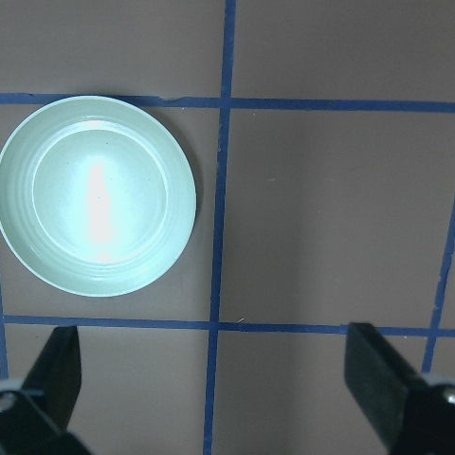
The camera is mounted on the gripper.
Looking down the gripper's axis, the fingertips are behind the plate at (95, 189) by 294 millimetres.
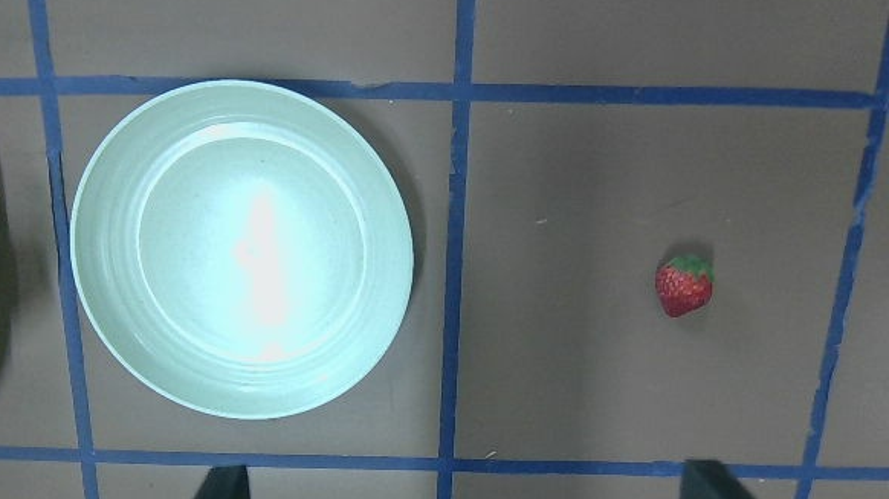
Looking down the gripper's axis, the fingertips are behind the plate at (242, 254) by 276 millimetres.
